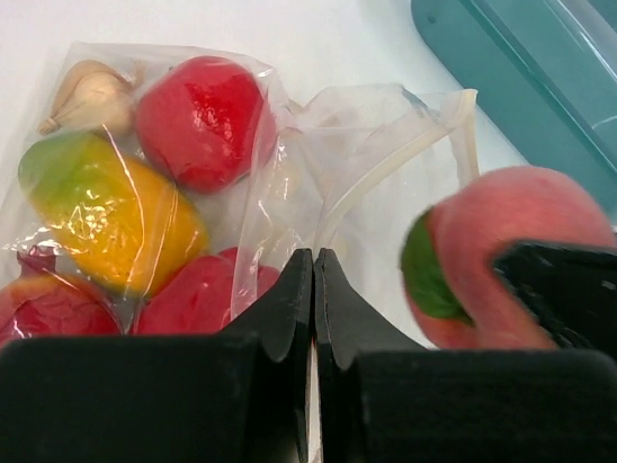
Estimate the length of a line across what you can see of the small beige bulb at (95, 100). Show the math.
True span ~ 4.8 cm
Opposite edges: (55, 95), (134, 106)
Span in pixels = sqrt((134 - 55)**2 + (106 - 95)**2) = 80 px
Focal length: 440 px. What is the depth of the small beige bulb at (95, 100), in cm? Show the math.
Depth = focal length * true span / span in pixels = 440 * 4.8 / 80 = 26.4 cm
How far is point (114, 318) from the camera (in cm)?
22.3
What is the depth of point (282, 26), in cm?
34.6
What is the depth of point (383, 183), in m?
0.360
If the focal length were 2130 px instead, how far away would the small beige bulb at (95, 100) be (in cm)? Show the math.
Depth = focal length * true span / span in pixels = 2130 * 4.8 / 80 = 127.8 cm
